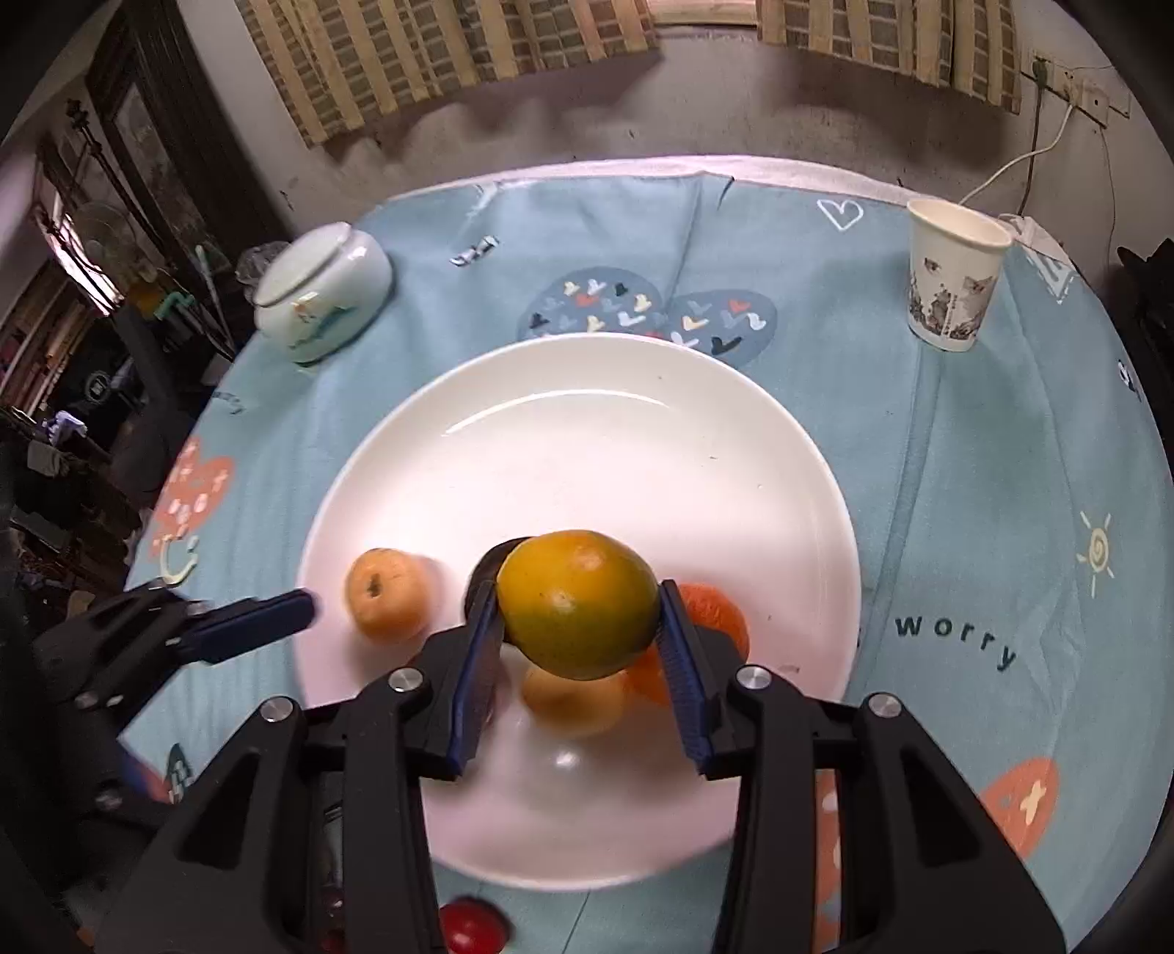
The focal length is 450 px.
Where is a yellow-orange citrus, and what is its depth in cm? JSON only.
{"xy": [580, 602], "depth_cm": 9.5}
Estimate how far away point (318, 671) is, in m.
0.174
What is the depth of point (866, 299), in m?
0.235
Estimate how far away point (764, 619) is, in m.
0.163
